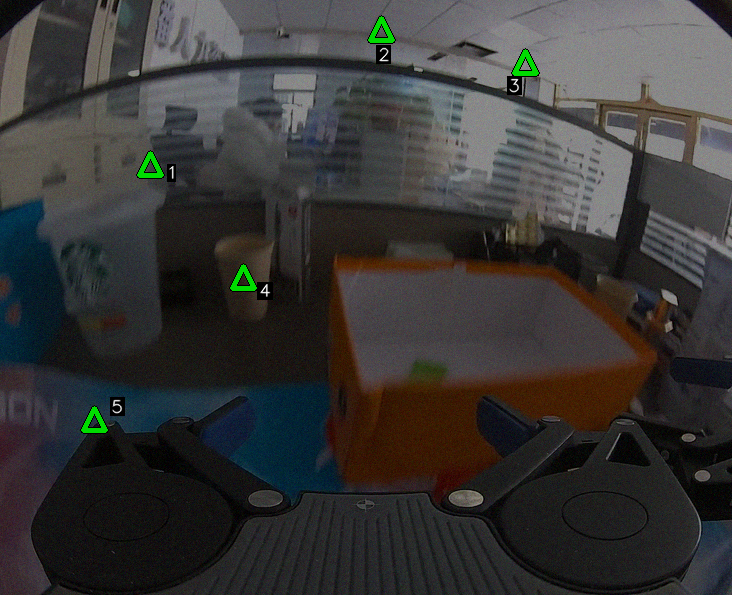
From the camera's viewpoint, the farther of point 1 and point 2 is point 2.
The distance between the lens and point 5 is 23.4 cm.
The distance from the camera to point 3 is 351.8 cm.
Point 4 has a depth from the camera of 38.9 cm.
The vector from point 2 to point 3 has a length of 210.3 cm.
